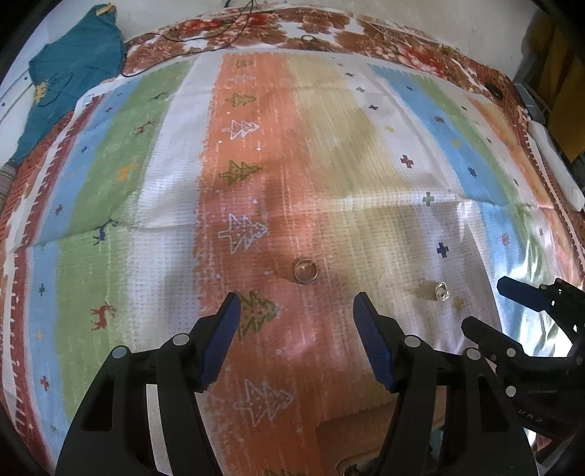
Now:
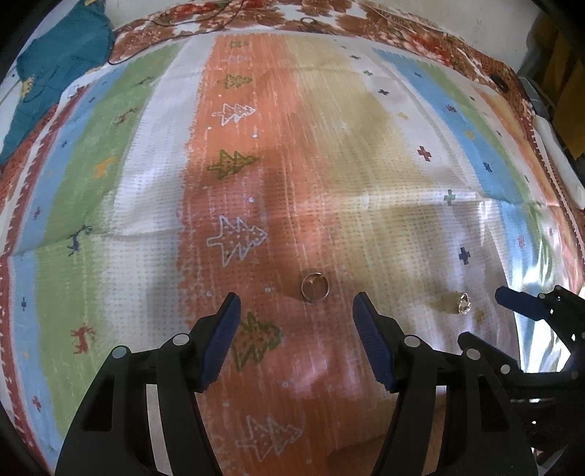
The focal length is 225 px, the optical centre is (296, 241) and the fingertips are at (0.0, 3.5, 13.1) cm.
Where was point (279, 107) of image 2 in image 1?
[280, 124]
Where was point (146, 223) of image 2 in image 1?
[167, 219]
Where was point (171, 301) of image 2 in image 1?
[187, 281]
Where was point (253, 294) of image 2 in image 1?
[254, 276]
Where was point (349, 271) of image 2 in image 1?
[335, 259]
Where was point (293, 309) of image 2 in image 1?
[287, 289]
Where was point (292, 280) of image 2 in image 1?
[287, 266]
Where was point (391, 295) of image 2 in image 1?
[371, 280]
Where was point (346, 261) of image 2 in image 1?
[333, 251]
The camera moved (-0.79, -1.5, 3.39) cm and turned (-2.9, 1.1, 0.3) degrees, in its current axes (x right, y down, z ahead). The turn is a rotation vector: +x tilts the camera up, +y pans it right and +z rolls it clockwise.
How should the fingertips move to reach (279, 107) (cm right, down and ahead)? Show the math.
Same point in image 1: (280, 124)
Lens distortion: too large to triangulate
Depth by eye ≈ 19.7 cm
Right of the camera ≈ -1.7 cm
Down from the camera ≈ -13.4 cm
From the fingertips = (right, down, depth) − fingertips = (-1.7, -13.4, 19.7) − (0.0, 3.5, 13.1) = (-1.7, -16.9, 6.6) cm
Is that point where the fingertips would close? no
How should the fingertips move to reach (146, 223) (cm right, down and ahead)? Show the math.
Same point in image 1: (167, 219)
Lens distortion: too large to triangulate
Depth by eye ≈ 13.9 cm
Right of the camera ≈ -11.0 cm
Down from the camera ≈ -1.3 cm
From the fingertips = (right, down, depth) − fingertips = (-11.0, -1.3, 13.9) − (0.0, 3.5, 13.1) = (-11.0, -4.8, 0.8) cm
Is that point where the fingertips would close? no
